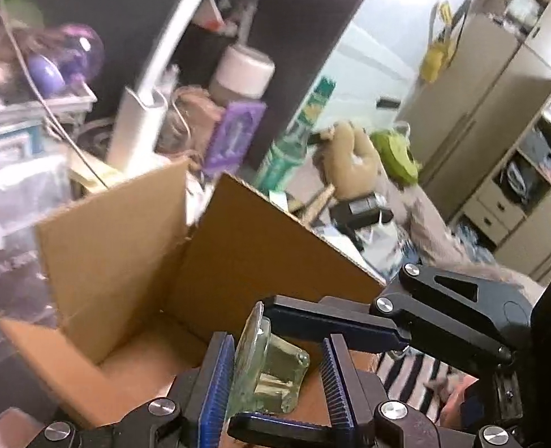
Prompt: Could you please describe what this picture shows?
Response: A black robotic gripper holds a translucent, pale green object over an open container, with many assorted items cluttered in the background.

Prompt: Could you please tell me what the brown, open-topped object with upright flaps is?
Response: A cardboard box

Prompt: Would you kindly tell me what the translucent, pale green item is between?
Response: The gripper's black fingers

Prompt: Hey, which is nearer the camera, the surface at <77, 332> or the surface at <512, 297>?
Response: surface at <512, 297>

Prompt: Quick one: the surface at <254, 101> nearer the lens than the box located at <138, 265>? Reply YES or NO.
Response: NO

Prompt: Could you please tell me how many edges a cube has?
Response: Twelve edges

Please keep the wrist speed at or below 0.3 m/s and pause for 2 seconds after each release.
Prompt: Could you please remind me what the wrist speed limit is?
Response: The wrist speed limit is 0.3 m/s.

